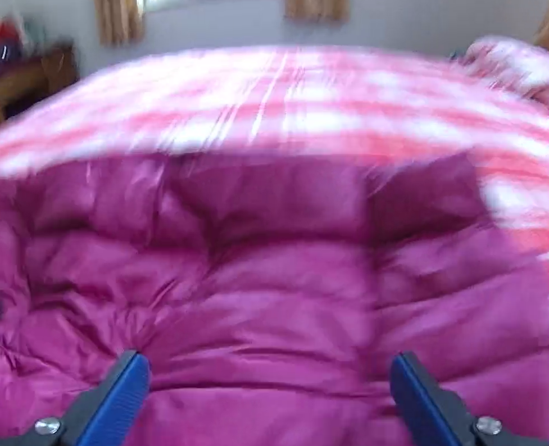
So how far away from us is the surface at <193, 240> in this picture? The surface at <193, 240> sits about 190 millimetres away.
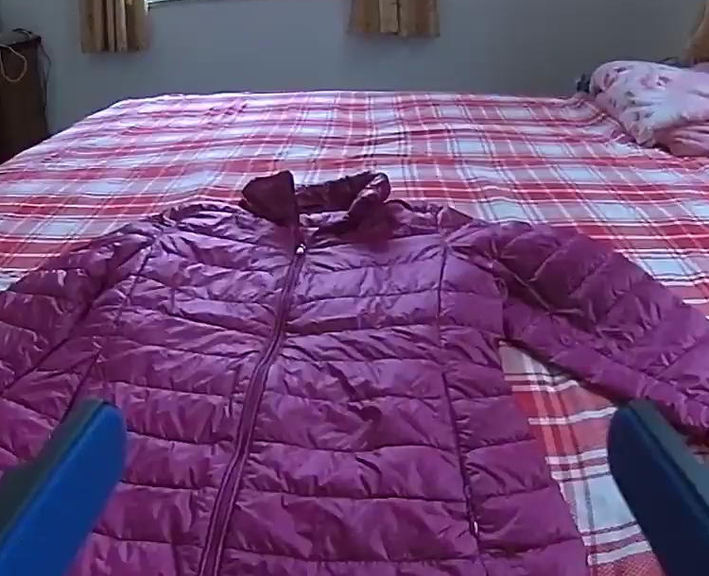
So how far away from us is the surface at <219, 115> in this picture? The surface at <219, 115> sits about 1402 millimetres away.
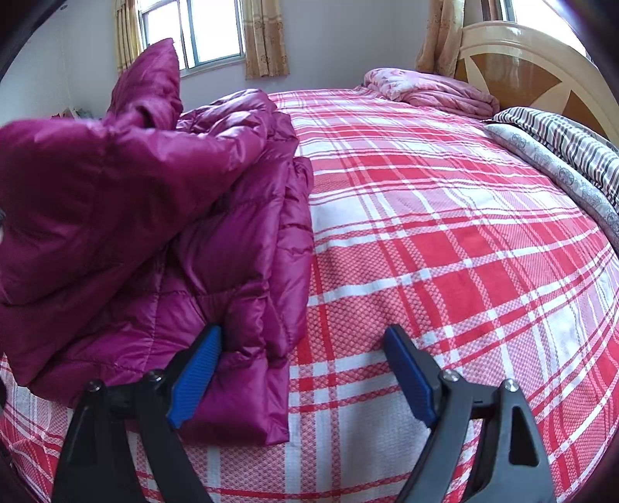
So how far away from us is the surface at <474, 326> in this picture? The surface at <474, 326> sits about 106 millimetres away.
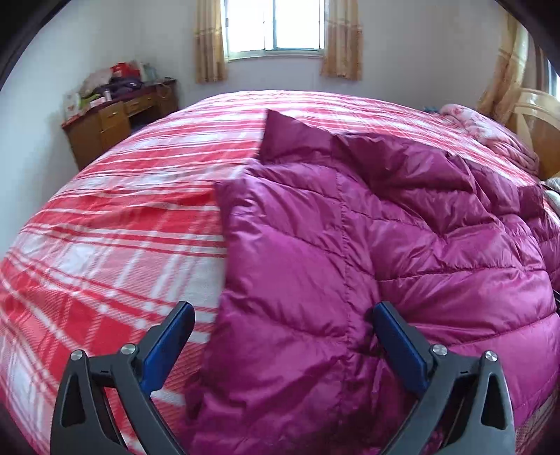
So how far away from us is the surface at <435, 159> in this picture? The surface at <435, 159> sits about 151 millimetres away.
